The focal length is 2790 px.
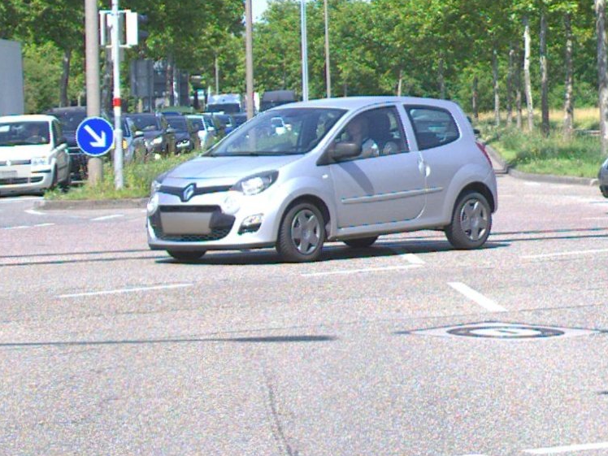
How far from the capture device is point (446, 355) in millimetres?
15563

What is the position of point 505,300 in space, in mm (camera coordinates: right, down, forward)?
(1425, 506, 19656)

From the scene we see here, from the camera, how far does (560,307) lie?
18.8m

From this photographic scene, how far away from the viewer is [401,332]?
1704 cm

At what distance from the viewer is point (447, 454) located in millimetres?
11414

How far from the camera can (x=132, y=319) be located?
60.3ft

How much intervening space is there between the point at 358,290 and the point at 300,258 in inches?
188

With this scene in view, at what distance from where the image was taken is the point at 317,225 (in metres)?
25.0

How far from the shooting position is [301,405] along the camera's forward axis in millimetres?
13149

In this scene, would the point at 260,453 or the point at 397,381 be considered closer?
the point at 260,453

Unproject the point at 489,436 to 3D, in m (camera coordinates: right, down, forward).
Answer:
(0.80, 0.89, 12.04)

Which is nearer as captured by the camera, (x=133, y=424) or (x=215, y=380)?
(x=133, y=424)

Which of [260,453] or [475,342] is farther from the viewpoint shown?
[475,342]

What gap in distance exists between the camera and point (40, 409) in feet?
43.3

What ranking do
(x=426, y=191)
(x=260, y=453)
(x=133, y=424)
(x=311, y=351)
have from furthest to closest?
(x=426, y=191) → (x=311, y=351) → (x=133, y=424) → (x=260, y=453)

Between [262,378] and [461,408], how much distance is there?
5.63 ft

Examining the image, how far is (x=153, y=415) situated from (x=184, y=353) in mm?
3023

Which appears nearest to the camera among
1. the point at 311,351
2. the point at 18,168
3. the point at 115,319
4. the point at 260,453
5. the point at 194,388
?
the point at 260,453

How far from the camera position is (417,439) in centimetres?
1185

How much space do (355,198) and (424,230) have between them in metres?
0.96

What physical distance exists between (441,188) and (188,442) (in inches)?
563

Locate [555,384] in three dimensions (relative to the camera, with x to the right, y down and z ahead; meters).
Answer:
(1.26, 0.78, 13.92)

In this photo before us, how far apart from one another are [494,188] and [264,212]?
9.13ft
